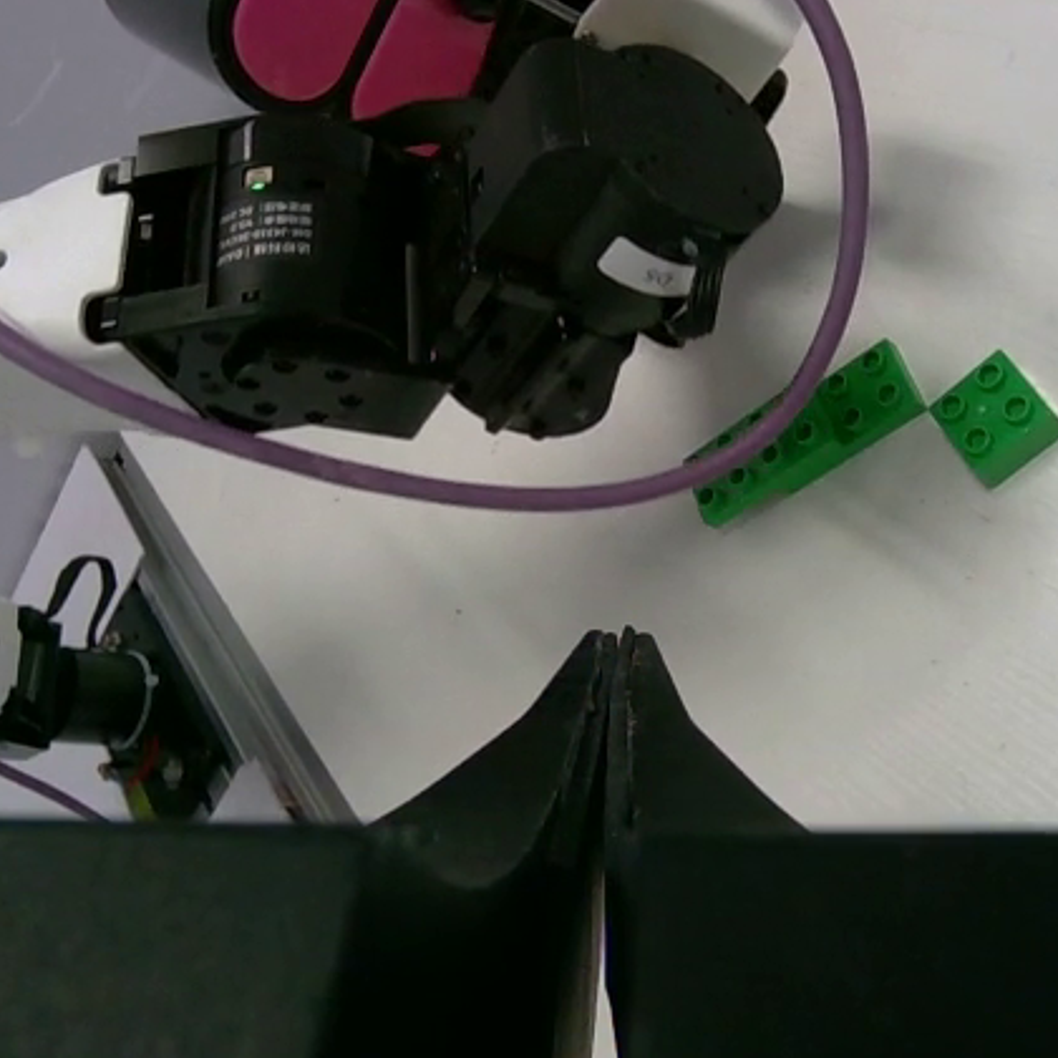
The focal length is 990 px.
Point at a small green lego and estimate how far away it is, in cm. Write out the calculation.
Position in the image: (996, 416)
Edge pixels: (964, 381), (1030, 461)
Size in pixels = sqrt((1030 - 964)^2 + (461 - 381)^2) = 104 px
True size: about 3.5 cm
Distance = focal length * true size / size in pixels = 990 * 3.5 / 104 = 33.3 cm
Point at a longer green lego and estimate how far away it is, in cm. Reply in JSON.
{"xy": [867, 401], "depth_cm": 37.0}
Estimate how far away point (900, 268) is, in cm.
38.7
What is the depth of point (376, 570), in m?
0.56
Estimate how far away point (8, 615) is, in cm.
54.9
